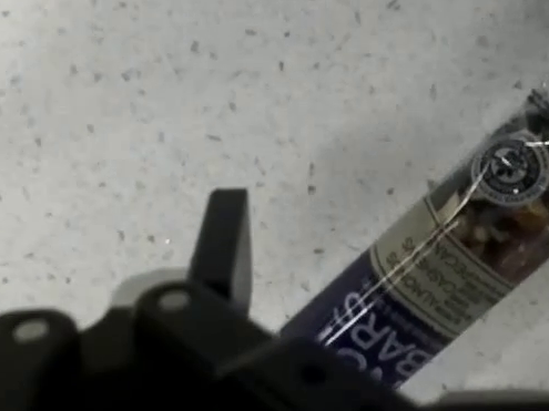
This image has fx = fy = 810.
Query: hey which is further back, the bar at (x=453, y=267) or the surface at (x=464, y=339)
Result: The surface at (x=464, y=339).
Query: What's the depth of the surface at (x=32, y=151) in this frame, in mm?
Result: 236 mm.
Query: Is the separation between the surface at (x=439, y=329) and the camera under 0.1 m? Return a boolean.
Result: False
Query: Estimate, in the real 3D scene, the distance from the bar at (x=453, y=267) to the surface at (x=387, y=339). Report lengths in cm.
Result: 3 cm.
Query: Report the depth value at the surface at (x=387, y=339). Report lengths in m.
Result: 0.22 m.
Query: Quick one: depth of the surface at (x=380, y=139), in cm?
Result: 22 cm.
